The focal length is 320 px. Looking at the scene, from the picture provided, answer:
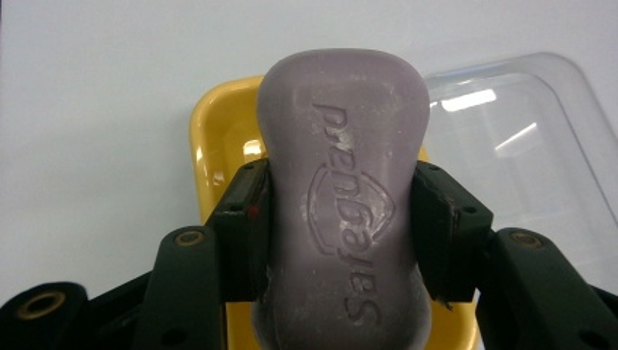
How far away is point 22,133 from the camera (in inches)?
6.61

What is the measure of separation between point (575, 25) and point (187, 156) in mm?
232

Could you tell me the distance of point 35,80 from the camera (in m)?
0.175

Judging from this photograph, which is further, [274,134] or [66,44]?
[66,44]

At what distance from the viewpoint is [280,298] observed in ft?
0.255

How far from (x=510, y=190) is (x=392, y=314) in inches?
4.79

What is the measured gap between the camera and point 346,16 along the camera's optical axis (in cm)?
18.4

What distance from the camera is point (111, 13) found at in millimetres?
185

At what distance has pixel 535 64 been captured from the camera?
0.581ft

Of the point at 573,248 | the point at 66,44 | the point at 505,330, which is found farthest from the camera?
the point at 66,44

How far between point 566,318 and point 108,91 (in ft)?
0.680

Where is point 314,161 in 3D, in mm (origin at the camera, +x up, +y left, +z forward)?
(3, -1, 76)

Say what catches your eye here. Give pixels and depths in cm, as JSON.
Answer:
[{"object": "lid", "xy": [525, 137], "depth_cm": 16.7}, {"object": "yellow soap dish", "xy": [219, 137], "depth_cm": 13.8}]

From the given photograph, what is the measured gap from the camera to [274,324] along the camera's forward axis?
0.078 m

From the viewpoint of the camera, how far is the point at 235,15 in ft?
0.606

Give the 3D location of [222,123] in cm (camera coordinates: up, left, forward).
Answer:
(2.3, 3.8, 13.8)

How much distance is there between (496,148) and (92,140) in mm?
213
